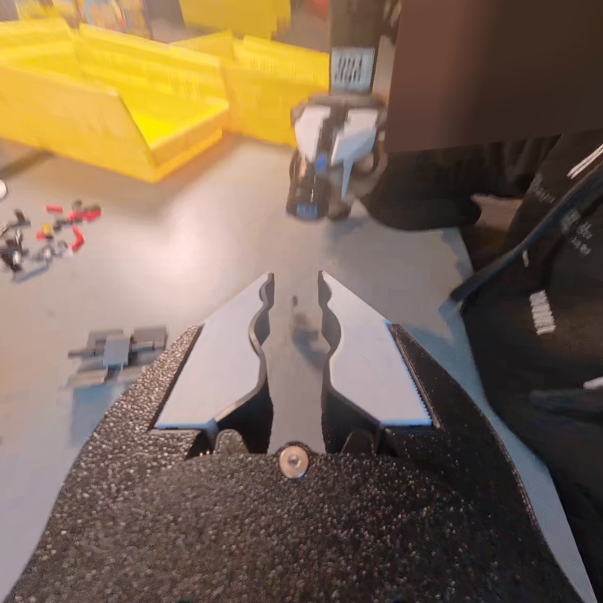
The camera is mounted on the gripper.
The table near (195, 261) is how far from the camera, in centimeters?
26.6

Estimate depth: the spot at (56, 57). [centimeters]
40.6

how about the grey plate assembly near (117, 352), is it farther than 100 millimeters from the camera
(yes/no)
yes

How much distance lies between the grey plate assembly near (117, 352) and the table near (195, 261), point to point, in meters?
0.117

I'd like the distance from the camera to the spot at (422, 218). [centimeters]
34.4

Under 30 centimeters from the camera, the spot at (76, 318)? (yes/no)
yes

